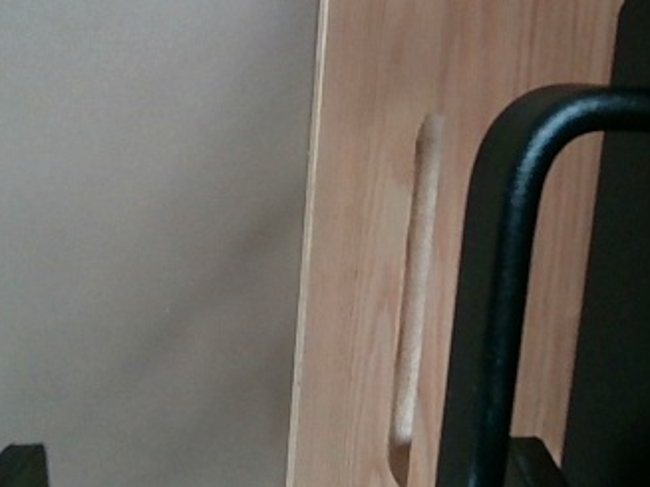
The black bar handle at pixel x=482, y=336 sits 6.0 centimeters from the gripper's fingertips.
